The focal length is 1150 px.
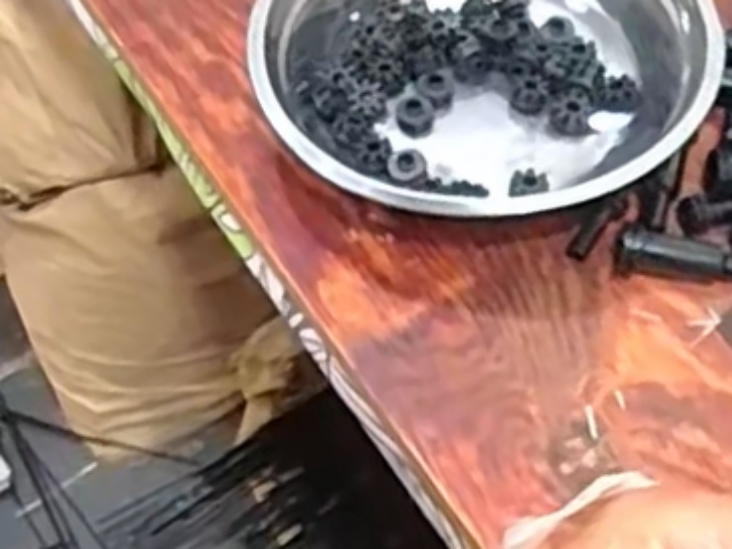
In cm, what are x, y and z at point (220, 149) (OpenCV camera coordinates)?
(-7.6, -6.5, 59.8)

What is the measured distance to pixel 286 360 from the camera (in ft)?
3.85

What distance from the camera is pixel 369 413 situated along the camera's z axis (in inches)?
21.41

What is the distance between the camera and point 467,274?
21.77 inches

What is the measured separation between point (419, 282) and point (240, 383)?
706mm

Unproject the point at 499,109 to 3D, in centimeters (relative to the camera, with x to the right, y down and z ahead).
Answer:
(7.2, -8.9, 62.0)

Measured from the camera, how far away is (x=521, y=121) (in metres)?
0.60

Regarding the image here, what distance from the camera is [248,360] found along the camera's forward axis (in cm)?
119.2

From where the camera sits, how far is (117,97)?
38.55 inches

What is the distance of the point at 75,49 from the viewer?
98.4 centimetres

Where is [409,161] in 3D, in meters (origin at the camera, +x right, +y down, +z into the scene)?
(0.021, -0.057, 0.578)

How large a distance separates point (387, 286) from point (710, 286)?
148 mm

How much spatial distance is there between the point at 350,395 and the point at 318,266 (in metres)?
0.06

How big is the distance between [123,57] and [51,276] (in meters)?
0.57

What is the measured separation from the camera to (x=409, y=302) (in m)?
0.55

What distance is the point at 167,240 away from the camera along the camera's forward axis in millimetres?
1079
